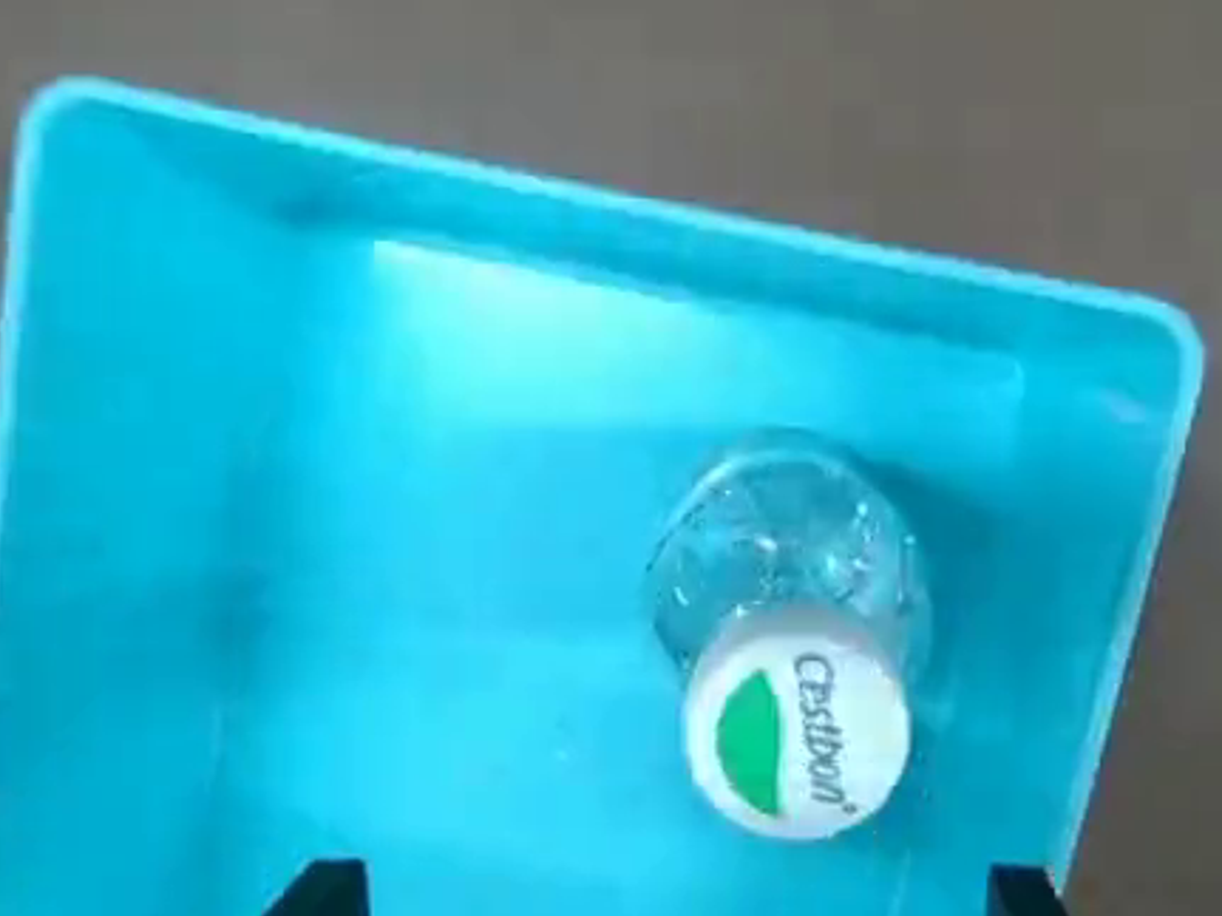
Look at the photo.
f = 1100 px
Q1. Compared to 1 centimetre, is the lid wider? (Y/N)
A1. Y

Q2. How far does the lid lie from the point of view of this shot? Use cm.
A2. 14.8 centimetres

